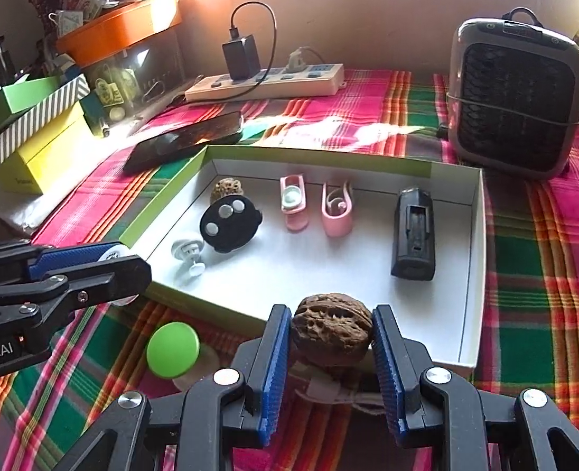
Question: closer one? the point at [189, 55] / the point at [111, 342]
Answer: the point at [111, 342]

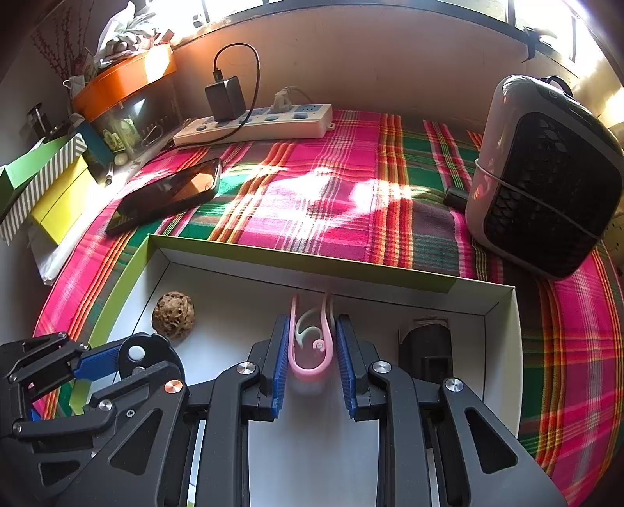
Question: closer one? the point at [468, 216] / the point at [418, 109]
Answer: the point at [468, 216]

